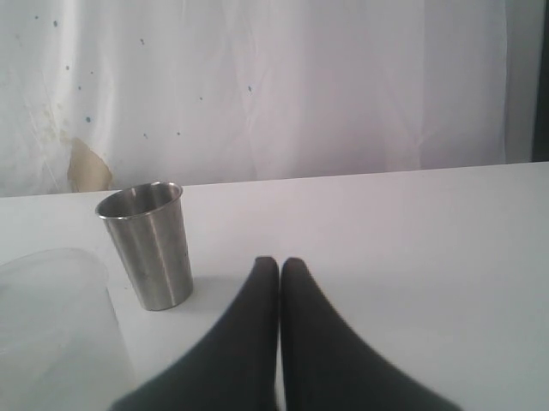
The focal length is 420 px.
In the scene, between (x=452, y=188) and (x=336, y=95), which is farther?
(x=336, y=95)

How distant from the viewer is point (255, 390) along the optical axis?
60 mm

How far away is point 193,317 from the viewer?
1.378ft

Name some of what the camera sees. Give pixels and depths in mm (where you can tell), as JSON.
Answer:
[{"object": "white tabletop", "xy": [411, 240], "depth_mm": 495}, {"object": "tapered stainless-steel tumbler", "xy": [147, 247], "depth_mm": 386}, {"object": "wider frosted translucent tub", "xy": [51, 317]}]

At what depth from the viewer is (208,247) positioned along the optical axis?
0.560 m

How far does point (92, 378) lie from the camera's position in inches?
11.22

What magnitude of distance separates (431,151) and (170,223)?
21.01 inches

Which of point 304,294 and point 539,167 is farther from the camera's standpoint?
point 539,167

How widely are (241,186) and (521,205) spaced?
17.50 inches

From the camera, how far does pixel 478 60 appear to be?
685 millimetres

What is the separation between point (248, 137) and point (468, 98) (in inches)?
15.58

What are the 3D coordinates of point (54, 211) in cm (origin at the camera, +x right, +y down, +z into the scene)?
(-41.8, 4.4, 81.2)

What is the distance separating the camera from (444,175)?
66.8 cm

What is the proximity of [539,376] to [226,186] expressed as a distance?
1.923ft

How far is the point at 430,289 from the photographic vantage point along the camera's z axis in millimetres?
401

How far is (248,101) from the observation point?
797mm

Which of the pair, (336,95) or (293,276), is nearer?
(293,276)

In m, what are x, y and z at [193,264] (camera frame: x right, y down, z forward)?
(-0.100, 0.093, 0.523)
